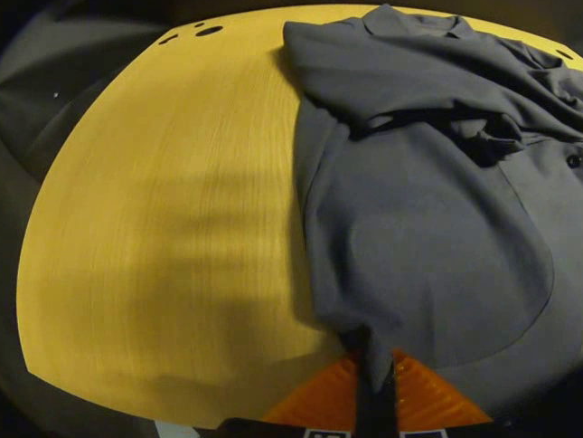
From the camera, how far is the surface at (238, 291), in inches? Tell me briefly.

The camera is separated from the surface at (238, 291) by 6.7 inches.

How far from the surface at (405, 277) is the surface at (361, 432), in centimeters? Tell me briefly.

Measured point to point, the surface at (361, 432) and the surface at (405, 277) are 10.2 centimeters apart.

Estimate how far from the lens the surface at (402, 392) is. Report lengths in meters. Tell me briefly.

The z-distance from the camera to the surface at (402, 392) is 0.088 meters.

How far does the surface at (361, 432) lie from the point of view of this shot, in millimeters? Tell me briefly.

The surface at (361, 432) appears at a camera distance of 67 millimeters.

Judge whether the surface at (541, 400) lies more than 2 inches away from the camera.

Yes.

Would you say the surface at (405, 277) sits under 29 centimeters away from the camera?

Yes.

